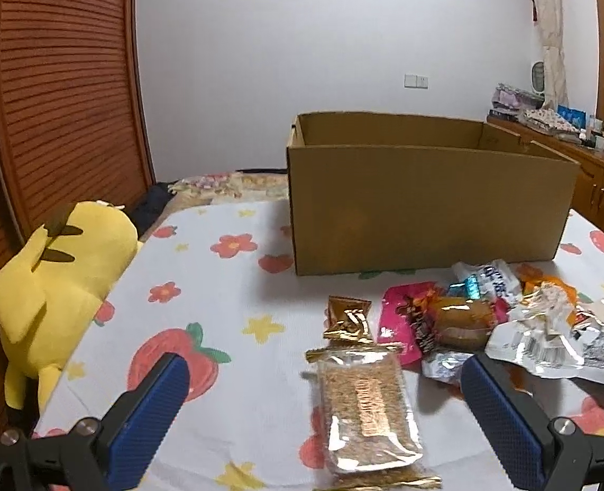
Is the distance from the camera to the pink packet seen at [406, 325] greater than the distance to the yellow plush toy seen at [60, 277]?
nope
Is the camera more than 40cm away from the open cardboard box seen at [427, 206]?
nope
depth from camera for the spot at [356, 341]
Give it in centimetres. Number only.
21.1
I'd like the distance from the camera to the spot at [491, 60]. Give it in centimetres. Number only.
176.0
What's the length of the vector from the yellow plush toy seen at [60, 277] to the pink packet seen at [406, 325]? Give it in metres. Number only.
0.575
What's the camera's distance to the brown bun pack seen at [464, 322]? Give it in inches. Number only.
7.7
